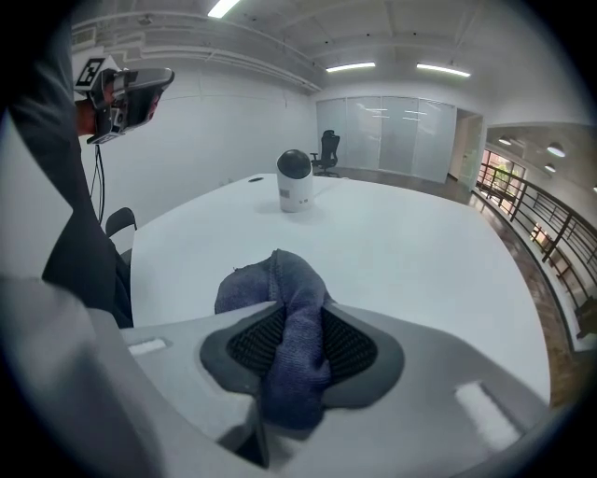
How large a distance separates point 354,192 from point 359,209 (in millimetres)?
97

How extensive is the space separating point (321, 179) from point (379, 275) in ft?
1.302

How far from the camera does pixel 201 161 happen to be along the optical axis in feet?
6.493

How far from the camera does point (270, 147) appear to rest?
307.6 centimetres

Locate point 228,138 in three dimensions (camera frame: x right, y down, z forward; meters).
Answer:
(-1.424, -1.851, 2.184)

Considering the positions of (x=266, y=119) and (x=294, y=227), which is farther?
(x=266, y=119)

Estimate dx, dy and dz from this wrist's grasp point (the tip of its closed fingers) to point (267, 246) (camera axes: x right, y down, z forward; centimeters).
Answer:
(-4.4, -3.9, 9.2)

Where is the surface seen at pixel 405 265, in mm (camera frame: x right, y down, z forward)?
(123, 36, 146)

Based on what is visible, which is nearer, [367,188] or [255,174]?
[367,188]

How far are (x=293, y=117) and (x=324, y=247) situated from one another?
4.488m

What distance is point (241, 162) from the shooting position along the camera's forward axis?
2622 millimetres

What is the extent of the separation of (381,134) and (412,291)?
4652 millimetres

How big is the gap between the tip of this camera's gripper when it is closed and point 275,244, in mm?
109

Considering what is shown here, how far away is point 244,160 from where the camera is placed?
2.663m

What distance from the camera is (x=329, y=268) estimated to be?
0.158 m

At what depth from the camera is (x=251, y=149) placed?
8.828 ft

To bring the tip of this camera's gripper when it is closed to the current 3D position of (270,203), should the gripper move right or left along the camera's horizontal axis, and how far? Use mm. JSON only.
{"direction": "left", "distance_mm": 72}

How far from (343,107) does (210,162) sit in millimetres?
3922

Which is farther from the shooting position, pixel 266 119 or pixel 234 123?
pixel 266 119

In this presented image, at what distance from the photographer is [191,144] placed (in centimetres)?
171.2

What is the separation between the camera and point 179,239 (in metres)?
0.233

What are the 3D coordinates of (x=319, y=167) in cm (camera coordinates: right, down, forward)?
(53.3, -220.4, 427.0)

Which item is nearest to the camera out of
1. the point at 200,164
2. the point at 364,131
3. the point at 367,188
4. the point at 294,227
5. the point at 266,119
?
the point at 294,227

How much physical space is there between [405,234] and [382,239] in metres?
0.044

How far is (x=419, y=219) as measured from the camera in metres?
0.222

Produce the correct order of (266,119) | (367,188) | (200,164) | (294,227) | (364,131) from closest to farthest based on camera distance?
(294,227) → (367,188) → (200,164) → (266,119) → (364,131)
